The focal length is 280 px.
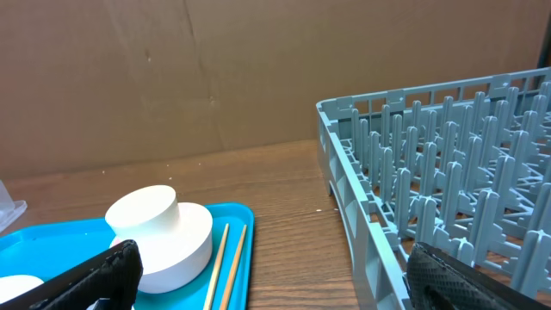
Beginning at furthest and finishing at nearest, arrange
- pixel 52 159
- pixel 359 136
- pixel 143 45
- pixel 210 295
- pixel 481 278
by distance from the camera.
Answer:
pixel 52 159 → pixel 143 45 → pixel 359 136 → pixel 210 295 → pixel 481 278

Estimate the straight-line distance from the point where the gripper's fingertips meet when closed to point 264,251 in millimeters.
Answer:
265

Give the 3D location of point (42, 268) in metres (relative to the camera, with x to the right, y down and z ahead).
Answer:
(-0.315, 0.156, 0.378)

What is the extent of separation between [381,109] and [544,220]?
0.307 m

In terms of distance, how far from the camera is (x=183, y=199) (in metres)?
0.486

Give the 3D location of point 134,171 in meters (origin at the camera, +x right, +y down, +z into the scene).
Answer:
(-0.311, 0.040, 0.626)

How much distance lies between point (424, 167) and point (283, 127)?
33.7 cm

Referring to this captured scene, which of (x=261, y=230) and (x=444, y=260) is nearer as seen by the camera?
(x=444, y=260)

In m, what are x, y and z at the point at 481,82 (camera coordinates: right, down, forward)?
(0.374, -0.129, 0.496)

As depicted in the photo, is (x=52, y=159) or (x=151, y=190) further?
(x=52, y=159)

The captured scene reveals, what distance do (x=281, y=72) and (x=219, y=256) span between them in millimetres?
376

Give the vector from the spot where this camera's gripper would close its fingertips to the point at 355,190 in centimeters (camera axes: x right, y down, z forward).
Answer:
(7.5, -0.1, 15.8)

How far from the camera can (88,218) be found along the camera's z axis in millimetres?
476

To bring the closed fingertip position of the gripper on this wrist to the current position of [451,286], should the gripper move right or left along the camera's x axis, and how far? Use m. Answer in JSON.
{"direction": "right", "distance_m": 0.047}

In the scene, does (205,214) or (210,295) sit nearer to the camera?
(210,295)

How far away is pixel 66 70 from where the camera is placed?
569mm

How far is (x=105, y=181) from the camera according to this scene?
60.2cm

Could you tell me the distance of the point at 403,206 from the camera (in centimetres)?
30.5

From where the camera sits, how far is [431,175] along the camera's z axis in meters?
0.327

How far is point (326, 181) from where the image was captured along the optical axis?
1.467 feet

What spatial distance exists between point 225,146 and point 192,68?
18.3 cm

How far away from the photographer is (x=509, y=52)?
0.546 m

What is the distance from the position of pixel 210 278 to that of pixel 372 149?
277 millimetres

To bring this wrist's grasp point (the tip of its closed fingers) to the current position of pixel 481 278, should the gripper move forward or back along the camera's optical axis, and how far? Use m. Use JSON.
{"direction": "back", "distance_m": 0.028}

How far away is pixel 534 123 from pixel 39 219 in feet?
2.580

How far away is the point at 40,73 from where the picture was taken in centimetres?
57.3

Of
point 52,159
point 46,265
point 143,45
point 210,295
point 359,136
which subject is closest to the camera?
point 210,295
